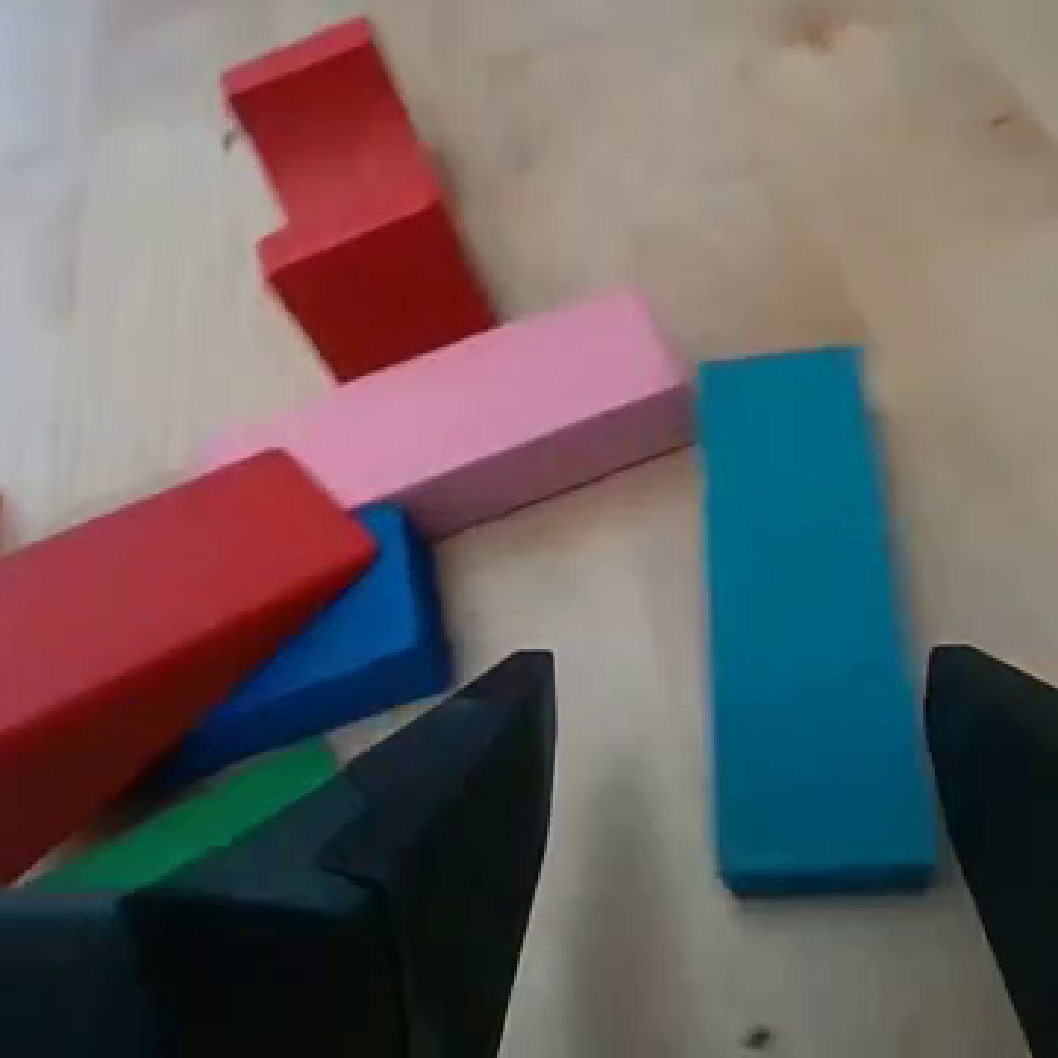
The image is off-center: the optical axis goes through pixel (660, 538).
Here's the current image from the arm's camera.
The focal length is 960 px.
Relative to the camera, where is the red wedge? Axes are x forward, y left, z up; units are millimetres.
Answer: 110, 69, -14
